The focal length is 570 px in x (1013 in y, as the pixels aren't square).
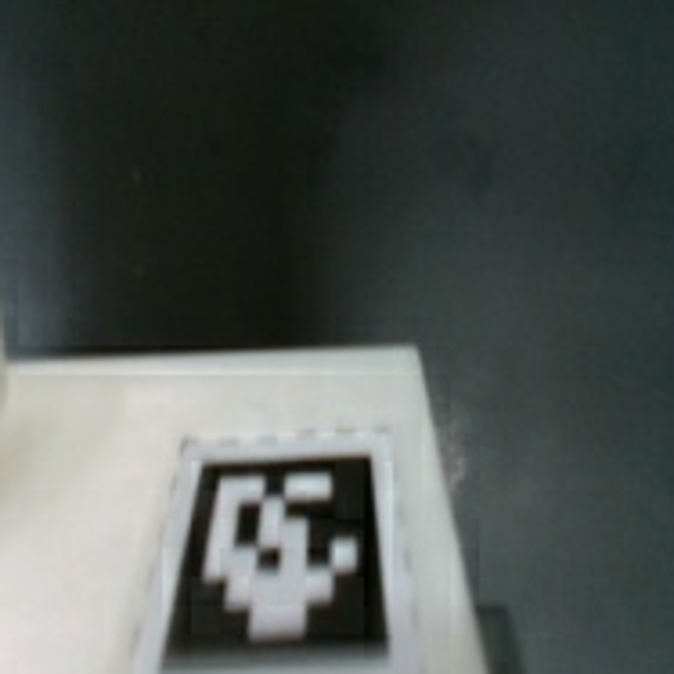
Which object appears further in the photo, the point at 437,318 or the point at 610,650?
the point at 610,650

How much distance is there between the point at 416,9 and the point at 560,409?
6.5 centimetres

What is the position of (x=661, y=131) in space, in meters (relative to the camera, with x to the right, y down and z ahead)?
(0.071, -0.025, 0.124)

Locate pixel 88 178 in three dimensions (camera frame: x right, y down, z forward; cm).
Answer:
(-5.4, -1.9, 12.5)

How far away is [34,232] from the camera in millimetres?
128

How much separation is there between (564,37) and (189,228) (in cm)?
8.4

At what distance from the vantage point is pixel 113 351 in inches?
5.30

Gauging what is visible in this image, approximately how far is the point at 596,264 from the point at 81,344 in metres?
0.120

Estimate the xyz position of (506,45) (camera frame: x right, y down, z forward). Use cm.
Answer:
(3.5, -3.4, 11.9)

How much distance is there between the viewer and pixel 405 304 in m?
0.132

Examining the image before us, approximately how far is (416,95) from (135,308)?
6.9 cm

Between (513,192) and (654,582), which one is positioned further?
(654,582)

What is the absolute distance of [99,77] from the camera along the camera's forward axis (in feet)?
0.395

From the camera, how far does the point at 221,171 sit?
0.125 meters

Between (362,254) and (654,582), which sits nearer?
(362,254)

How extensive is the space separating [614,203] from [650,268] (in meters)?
0.013

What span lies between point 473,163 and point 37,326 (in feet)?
0.334

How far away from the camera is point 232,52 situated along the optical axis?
0.119m

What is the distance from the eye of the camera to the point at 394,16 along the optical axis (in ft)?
0.386

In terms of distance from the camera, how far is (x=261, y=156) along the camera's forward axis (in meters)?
0.124

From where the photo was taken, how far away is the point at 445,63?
0.394 feet
